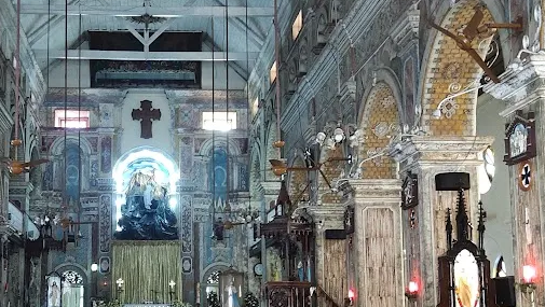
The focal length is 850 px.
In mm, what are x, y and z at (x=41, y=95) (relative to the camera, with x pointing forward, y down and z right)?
(29839, -2113, -8278)

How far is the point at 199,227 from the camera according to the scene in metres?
29.9

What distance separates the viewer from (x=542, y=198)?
882 centimetres

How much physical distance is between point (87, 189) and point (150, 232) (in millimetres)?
2721

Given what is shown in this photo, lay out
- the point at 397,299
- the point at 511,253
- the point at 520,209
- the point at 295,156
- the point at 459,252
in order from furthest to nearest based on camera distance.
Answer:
the point at 295,156, the point at 511,253, the point at 397,299, the point at 459,252, the point at 520,209

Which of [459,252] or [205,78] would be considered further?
[205,78]

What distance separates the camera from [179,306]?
1115 inches

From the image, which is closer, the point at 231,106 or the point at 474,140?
the point at 474,140

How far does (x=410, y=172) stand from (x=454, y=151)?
2.47ft

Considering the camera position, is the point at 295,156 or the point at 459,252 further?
the point at 295,156

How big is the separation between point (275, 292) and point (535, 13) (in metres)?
10.5

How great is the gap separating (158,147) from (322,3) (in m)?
14.1

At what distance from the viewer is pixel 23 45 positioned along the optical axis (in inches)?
993

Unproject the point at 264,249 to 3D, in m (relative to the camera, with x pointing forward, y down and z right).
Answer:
(25.45, 2.89, -0.24)

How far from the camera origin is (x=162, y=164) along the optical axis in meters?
31.2

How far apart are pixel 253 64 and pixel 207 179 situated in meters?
4.39

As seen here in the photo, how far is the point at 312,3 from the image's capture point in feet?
62.4

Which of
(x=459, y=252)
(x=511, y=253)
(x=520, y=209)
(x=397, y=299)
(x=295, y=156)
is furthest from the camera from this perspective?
(x=295, y=156)

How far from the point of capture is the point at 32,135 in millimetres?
27633

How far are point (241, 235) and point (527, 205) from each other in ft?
68.4

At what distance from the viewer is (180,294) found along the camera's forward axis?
2946 centimetres

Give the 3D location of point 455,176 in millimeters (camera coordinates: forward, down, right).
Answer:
(12096, 326, 2513)

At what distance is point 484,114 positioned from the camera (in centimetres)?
1932
